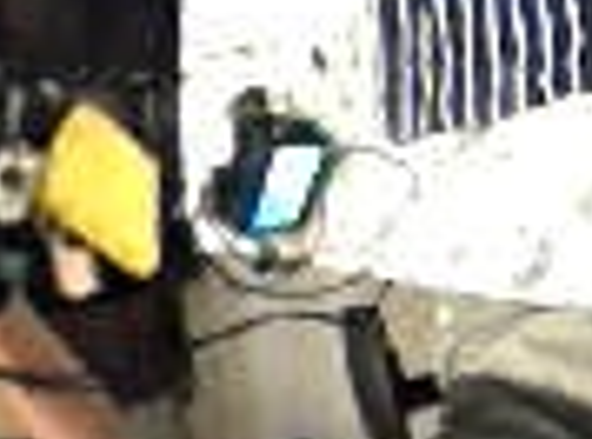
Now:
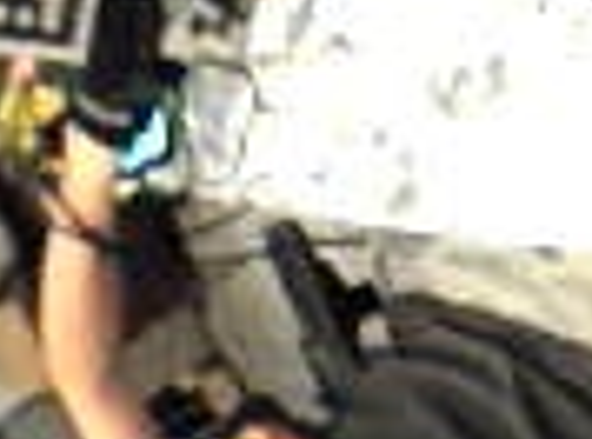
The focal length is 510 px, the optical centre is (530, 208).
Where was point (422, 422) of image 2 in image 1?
out of view
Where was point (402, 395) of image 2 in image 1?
out of view
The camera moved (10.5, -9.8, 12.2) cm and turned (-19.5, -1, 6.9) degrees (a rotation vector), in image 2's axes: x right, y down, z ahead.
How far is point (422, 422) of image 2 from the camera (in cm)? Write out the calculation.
Same point in image 1: out of view, so can't triangulate
Estimated depth ≈ 52.6 cm
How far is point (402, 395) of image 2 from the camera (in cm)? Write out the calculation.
Same point in image 1: out of view, so can't triangulate
Estimated depth ≈ 56.3 cm
